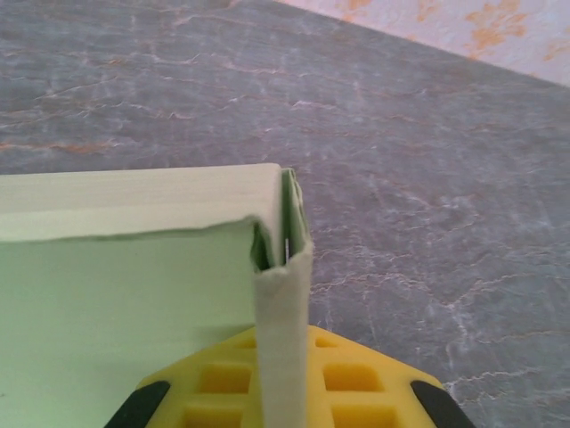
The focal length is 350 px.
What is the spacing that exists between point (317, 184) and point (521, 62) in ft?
1.01

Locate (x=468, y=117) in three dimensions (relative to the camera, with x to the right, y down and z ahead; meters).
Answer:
(0.162, -0.085, 0.313)

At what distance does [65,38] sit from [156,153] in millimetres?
138

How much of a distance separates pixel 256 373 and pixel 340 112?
24.5 centimetres

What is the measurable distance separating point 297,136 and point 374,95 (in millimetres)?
95

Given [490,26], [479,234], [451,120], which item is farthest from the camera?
[490,26]

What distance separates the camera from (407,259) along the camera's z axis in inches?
8.49

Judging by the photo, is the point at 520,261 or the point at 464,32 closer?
the point at 520,261

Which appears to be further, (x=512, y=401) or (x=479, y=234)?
(x=479, y=234)

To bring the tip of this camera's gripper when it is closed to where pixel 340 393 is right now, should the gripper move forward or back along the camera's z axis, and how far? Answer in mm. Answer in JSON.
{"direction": "back", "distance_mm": 34}

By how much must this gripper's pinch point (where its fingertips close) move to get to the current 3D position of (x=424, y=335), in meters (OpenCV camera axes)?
(0.074, 0.033, 0.097)

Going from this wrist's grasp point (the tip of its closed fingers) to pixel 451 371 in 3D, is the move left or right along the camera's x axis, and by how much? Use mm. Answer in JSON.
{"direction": "right", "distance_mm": 86}

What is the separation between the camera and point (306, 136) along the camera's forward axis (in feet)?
0.85

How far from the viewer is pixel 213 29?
0.31 meters

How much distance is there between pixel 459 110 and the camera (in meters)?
0.32

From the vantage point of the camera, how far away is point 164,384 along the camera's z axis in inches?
2.45

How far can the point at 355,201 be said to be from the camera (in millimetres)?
233

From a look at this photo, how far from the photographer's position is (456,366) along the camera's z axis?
18.4 cm

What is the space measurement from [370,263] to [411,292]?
0.03 metres

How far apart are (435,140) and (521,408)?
19.3 centimetres

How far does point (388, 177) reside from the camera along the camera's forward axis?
0.25m

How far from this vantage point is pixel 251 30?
0.32m

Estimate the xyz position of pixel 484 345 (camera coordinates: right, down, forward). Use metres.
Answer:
(0.110, 0.075, 0.194)

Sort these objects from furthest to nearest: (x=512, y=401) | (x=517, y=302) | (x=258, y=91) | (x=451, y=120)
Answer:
(x=451, y=120) → (x=258, y=91) → (x=517, y=302) → (x=512, y=401)

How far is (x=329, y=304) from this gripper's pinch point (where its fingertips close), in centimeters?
10.0

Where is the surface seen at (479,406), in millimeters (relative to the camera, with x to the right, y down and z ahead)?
(97, 99, 175)
